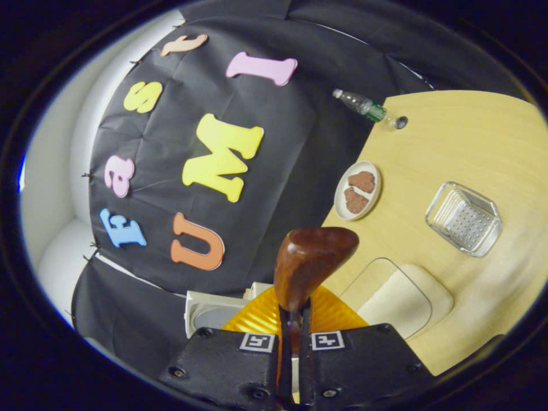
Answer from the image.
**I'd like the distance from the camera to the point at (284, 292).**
93 mm.

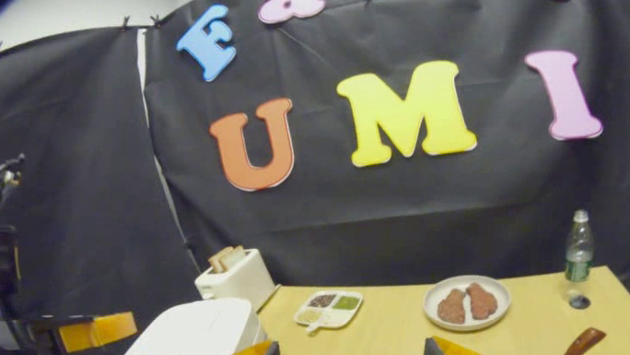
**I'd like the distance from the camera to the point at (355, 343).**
530 mm.

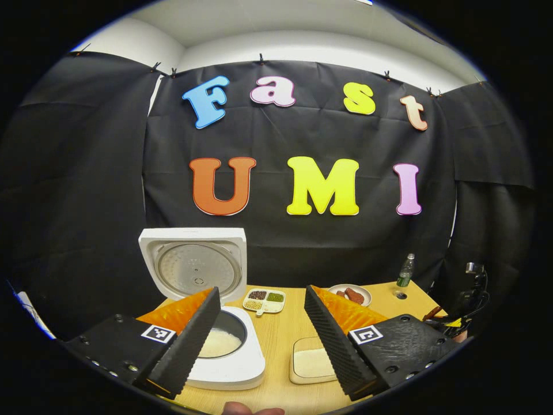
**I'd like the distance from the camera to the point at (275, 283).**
814 mm.

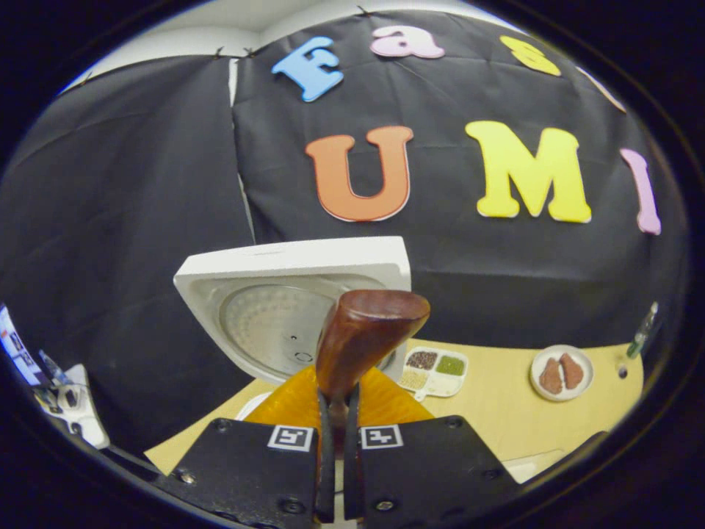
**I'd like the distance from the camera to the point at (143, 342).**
656 mm.

